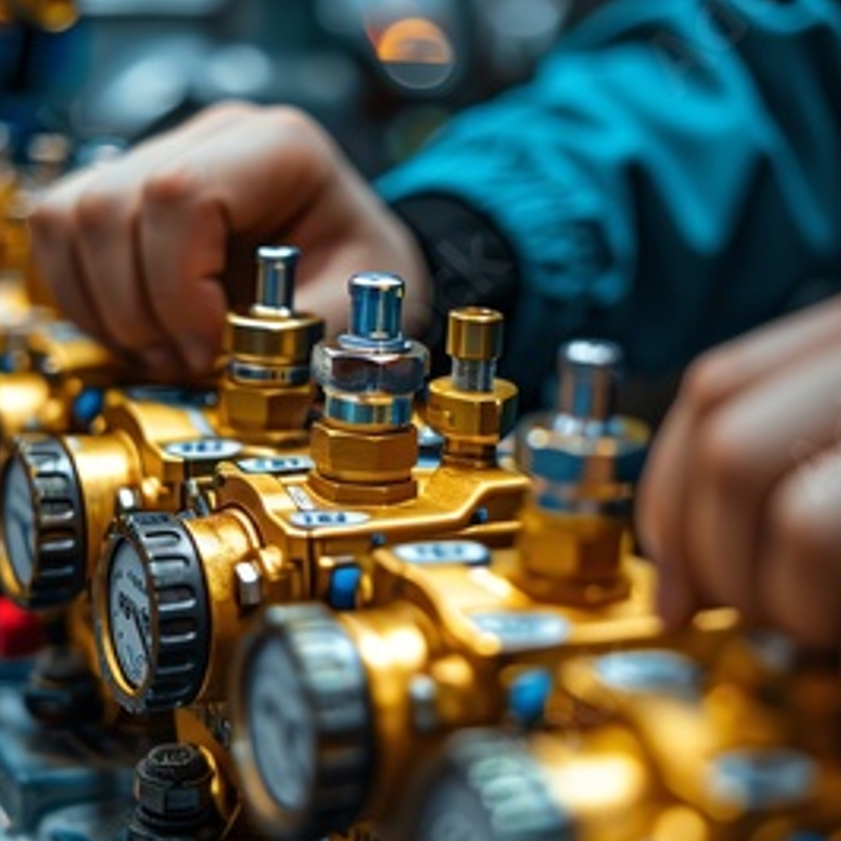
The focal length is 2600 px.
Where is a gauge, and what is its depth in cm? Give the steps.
Position in the image: (301, 722)
Endpoints: (298, 605), (308, 839)
Span in pixels = sqrt((308 - 298)**2 + (839 - 605)**2) = 234 px
Real span ~ 5.3 cm
Depth = focal length * real span / span in pixels = 2600 * 5.3 / 234 = 58.9 cm
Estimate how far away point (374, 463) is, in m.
0.677
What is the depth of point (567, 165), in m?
0.996
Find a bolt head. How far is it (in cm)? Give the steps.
Position in the image: (371, 368)
Endpoints: (314, 368), (425, 371)
Span in pixels = sqrt((425 - 314)**2 + (371 - 368)**2) = 111 px
Real span ~ 2.9 cm
Depth = focal length * real span / span in pixels = 2600 * 2.9 / 111 = 67.9 cm
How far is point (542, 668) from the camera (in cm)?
58.3
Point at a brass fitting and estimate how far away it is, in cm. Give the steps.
Position in the image: (580, 478)
Endpoints: (570, 602), (592, 343)
Span in pixels = sqrt((592 - 570)**2 + (602 - 343)**2) = 260 px
Real span ~ 5.9 cm
Depth = focal length * real span / span in pixels = 2600 * 5.9 / 260 = 59.0 cm
